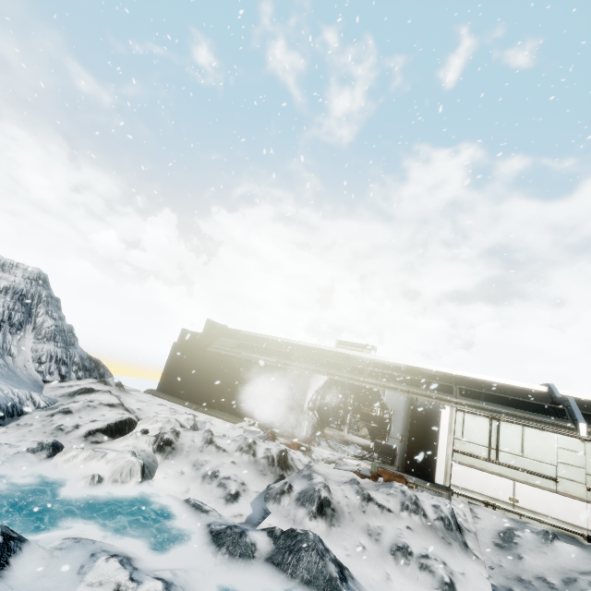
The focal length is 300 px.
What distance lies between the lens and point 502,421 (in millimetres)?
10336

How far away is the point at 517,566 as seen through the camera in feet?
22.4

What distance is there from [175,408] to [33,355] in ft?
21.8

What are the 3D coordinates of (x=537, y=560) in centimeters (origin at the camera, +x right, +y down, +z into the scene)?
(568, 622, 693)

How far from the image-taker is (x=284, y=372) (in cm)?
1407

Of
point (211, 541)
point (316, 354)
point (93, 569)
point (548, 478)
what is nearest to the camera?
point (93, 569)

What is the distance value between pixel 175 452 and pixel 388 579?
20.4 feet

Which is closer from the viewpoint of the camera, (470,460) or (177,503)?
(177,503)

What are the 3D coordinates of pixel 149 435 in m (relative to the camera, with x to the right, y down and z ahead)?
(-4.58, 4.38, 9.24)

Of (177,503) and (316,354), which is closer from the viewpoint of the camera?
(177,503)

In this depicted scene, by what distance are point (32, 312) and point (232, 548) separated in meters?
14.8

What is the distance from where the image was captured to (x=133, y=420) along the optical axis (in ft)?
32.3

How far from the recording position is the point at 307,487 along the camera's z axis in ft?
25.9

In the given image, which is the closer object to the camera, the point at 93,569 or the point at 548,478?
the point at 93,569

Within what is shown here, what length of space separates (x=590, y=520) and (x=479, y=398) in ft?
22.4

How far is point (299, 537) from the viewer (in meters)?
5.87

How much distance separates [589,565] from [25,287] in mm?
22262

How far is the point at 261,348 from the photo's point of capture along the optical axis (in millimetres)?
20844

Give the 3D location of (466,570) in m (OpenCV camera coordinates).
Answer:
(3.76, 6.03, 6.49)

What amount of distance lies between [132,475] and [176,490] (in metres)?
1.16

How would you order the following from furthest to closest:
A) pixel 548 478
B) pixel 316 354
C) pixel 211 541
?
pixel 316 354
pixel 548 478
pixel 211 541

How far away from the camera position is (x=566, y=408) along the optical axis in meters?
10.7

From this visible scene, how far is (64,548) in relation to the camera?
4.60 meters
